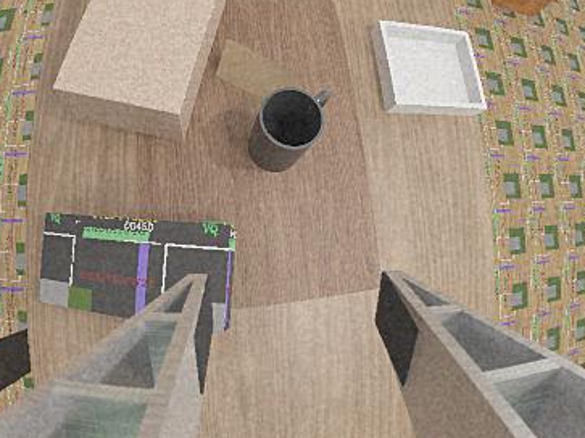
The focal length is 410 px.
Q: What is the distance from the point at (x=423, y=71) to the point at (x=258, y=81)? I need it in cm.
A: 24.9
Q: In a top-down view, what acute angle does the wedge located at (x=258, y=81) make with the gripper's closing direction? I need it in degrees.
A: 27
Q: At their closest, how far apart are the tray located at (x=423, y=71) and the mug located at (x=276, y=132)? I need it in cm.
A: 10.3
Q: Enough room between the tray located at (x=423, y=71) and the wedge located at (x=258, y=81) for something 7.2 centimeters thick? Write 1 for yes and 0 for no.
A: 1
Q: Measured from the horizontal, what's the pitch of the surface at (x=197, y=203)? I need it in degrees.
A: 0
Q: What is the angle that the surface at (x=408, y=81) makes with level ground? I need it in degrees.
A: 0
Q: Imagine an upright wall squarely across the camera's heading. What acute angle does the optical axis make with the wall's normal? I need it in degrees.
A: 76
